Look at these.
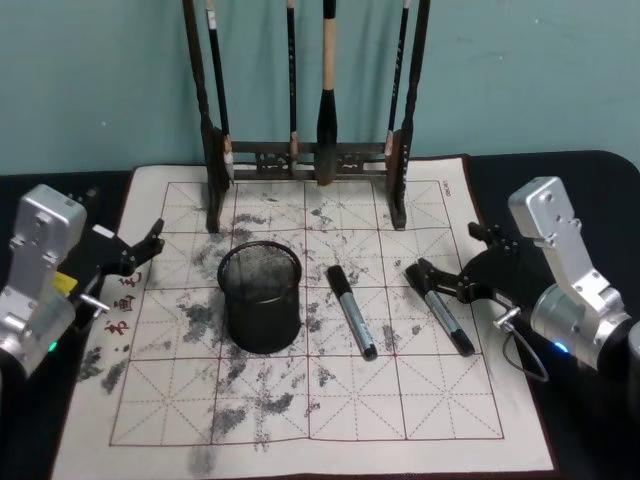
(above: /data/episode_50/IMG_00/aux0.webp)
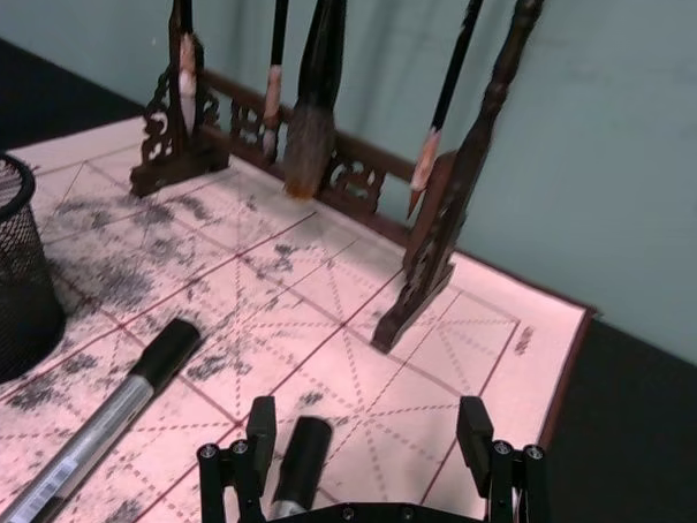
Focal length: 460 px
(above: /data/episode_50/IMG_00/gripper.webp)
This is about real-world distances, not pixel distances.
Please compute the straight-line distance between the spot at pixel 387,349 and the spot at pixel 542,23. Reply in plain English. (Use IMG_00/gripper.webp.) approx 0.247m
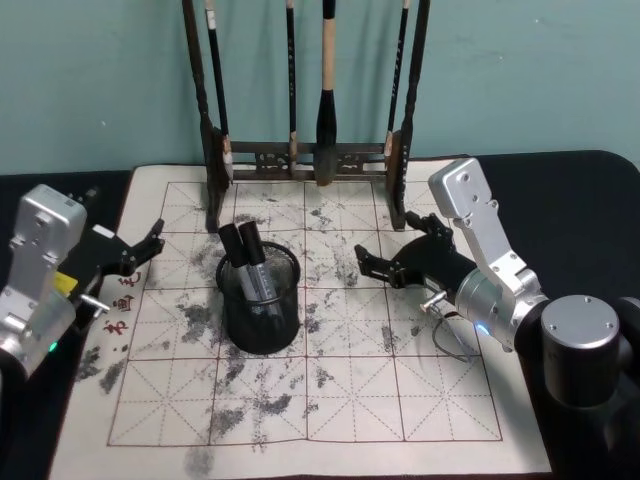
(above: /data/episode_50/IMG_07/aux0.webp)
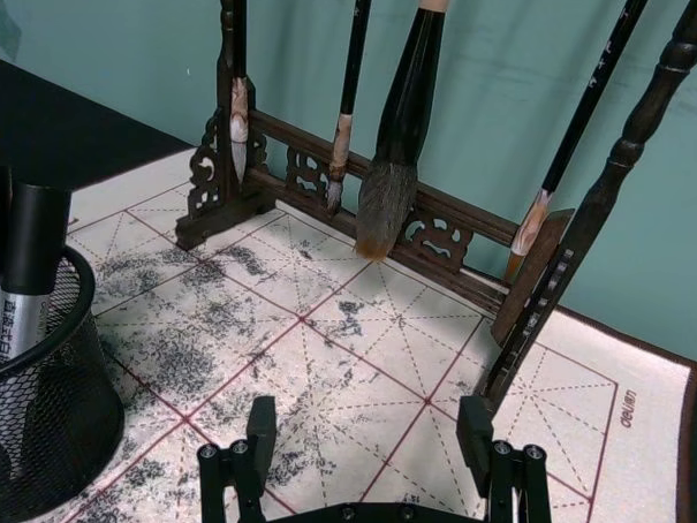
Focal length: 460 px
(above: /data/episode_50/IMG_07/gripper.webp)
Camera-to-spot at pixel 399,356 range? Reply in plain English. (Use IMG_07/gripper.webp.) It's 0.298m away.
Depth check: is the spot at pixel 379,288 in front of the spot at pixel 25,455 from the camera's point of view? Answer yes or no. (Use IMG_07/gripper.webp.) No
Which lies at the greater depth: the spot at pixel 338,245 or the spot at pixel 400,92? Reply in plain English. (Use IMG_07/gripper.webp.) The spot at pixel 338,245, I'd say.
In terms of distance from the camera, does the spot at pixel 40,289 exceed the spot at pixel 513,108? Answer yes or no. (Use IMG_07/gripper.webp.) No
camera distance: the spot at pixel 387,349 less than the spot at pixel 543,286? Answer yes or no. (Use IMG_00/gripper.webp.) Yes
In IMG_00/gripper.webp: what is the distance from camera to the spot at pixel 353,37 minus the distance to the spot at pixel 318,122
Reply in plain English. The spot at pixel 353,37 is 0.107m farther back.
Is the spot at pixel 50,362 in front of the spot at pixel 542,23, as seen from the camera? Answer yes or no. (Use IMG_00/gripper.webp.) Yes
